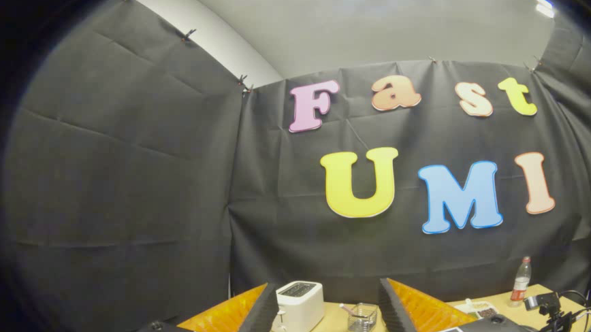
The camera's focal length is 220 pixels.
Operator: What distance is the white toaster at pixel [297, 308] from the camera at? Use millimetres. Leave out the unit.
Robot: 533
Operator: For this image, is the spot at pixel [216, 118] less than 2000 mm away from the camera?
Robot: Yep.
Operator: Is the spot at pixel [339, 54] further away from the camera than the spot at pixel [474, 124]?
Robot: Yep.
